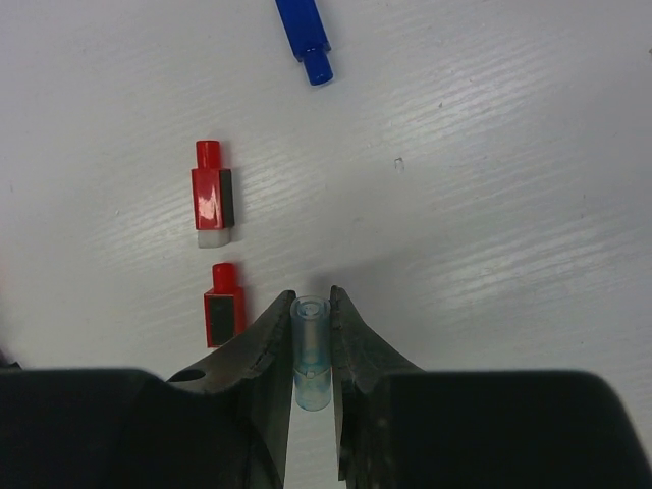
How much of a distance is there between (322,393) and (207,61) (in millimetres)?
129

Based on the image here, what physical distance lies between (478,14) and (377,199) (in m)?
0.073

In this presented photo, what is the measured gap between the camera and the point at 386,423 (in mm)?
33

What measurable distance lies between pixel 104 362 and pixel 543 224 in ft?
0.637

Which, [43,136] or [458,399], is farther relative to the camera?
[43,136]

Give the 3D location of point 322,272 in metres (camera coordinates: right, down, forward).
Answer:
(-0.002, 0.010, 0.161)

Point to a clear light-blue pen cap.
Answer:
(310, 351)

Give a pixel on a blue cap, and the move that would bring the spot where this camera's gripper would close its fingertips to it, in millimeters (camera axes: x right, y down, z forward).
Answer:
[305,36], offset (-3, -92, -11)

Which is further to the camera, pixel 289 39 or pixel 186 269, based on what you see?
pixel 186 269

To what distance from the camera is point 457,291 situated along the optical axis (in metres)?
0.156

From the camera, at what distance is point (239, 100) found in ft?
0.504

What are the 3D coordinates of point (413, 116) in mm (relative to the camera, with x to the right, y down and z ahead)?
(31, -48, 147)

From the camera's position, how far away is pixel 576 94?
13.9 cm

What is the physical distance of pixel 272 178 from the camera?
0.157 m

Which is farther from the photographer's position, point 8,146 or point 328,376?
point 8,146

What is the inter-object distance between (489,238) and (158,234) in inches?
5.22

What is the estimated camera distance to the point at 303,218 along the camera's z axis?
0.520ft

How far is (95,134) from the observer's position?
0.536ft

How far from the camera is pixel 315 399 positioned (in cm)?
13.3
